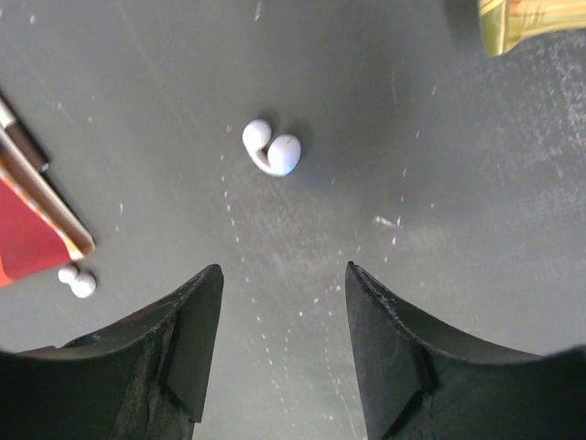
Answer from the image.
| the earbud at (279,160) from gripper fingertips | 4.9 centimeters |
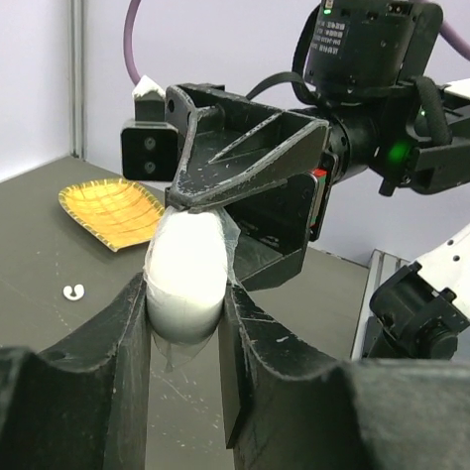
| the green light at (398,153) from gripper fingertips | 19.2 centimeters |
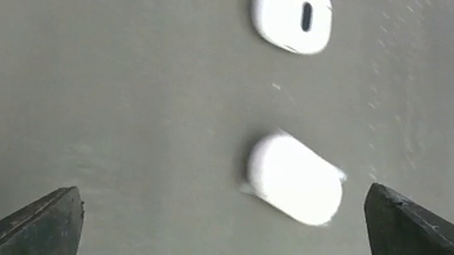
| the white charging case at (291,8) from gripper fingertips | 16.5 centimeters |
